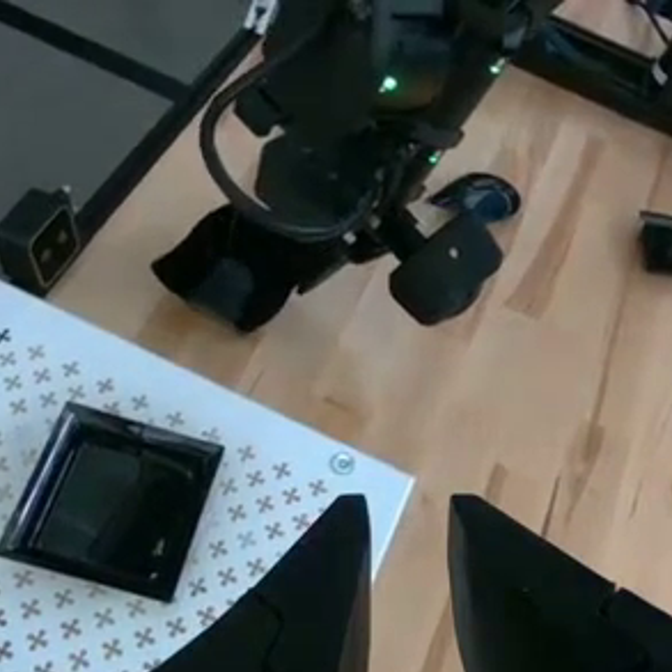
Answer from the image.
> The small black square plate at 106,519: how wide in cm? Format: JSON
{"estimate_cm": 6.1}
> I want to know how far the small black square plate at 106,519 is from the camera. Measure in cm. Format: JSON
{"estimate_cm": 26.7}
